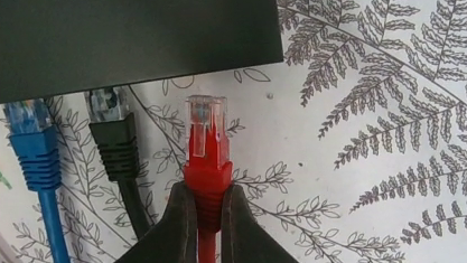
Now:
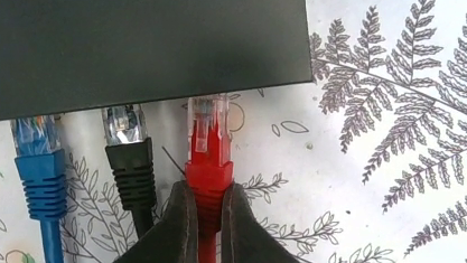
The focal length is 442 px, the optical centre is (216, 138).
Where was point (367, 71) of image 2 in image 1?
[337, 25]
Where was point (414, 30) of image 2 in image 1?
out of view
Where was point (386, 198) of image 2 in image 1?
[340, 156]
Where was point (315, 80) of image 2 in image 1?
[282, 29]
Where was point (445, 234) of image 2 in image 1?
[392, 196]
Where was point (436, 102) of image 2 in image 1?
[403, 66]
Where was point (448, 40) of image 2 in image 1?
[426, 3]
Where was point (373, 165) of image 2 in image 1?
[331, 121]
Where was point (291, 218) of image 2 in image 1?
[245, 163]
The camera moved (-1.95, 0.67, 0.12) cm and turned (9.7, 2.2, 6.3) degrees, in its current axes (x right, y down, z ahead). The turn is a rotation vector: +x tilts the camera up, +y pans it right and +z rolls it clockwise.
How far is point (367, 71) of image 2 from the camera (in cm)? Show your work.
Same point in image 1: (337, 25)
Lens distortion: small
Without the rotation = (337, 25) rotated by (-9.7, -2.2, -6.3) degrees = (307, 92)
Shift in x = 307 − 367 = -60 px
Pixels from centre = 307 − 216 = 91 px
Depth = (focal length × move right − pixels from centre × move ahead) / shift = (442 × (-1.95) − 91 × 0.12) / (-60) = (-861.9 − 10.92) / (-60) = -872.82 / (-60) = 14.5 cm
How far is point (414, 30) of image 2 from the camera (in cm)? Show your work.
Same point in image 1: out of view, so can't triangulate
Depth by eye ≈ 14.3 cm
